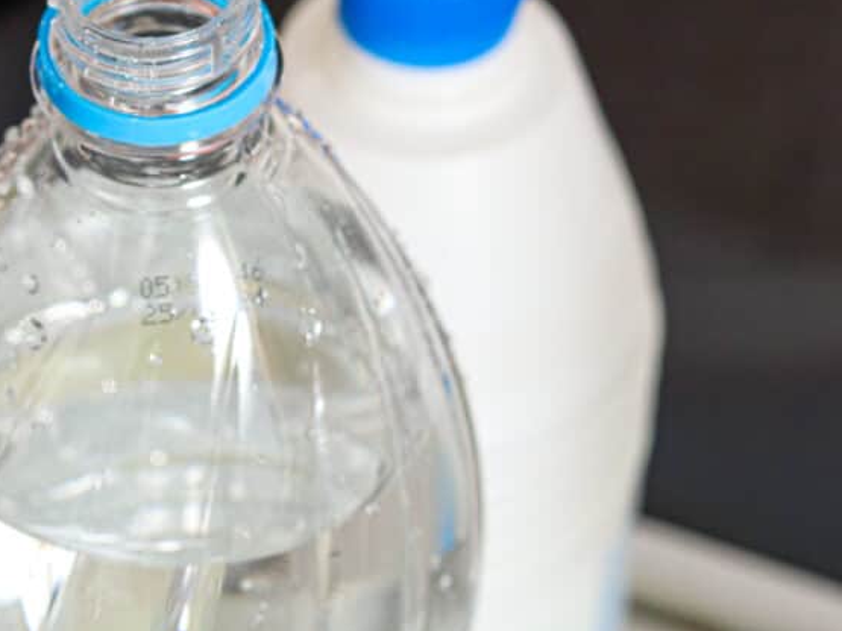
depth to the bottle neck at (x=157, y=44): 48.8 centimeters
breadth of the blue plastic collar ring at (x=161, y=122): 3.0 centimeters
camera range to the white bleach bottle at (x=519, y=345): 58.2 centimeters
the white bleach bottle at (x=519, y=345) distance from the blue plastic collar ring at (x=161, y=122): 11.1 centimeters
